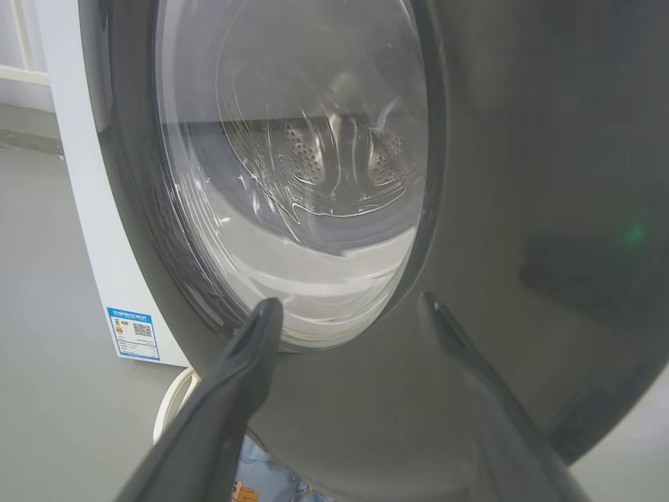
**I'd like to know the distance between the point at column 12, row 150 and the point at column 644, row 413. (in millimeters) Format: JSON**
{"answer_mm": 1896}

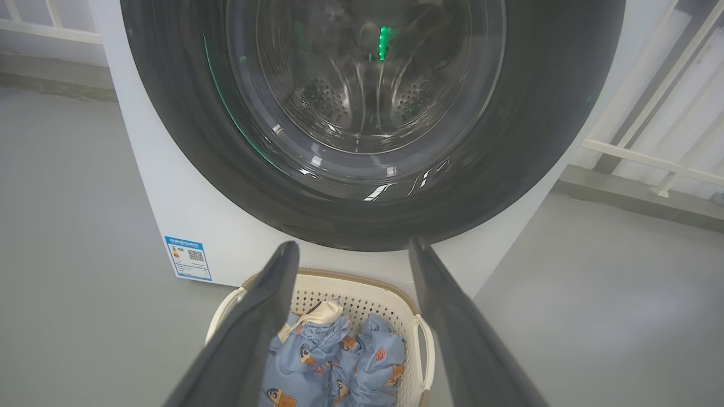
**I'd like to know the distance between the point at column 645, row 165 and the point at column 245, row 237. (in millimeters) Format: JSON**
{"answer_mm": 1635}

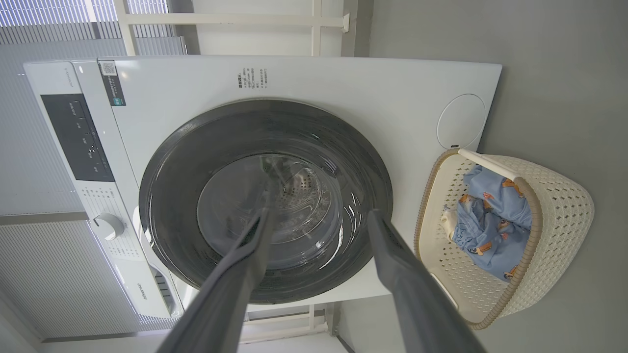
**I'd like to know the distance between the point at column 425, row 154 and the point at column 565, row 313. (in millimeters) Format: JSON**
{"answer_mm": 330}

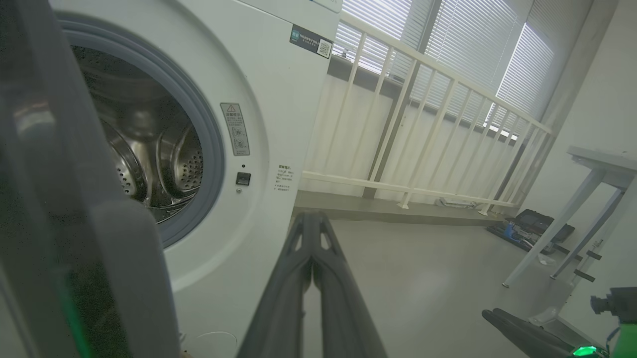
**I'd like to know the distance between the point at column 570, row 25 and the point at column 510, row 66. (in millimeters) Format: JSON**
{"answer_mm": 592}

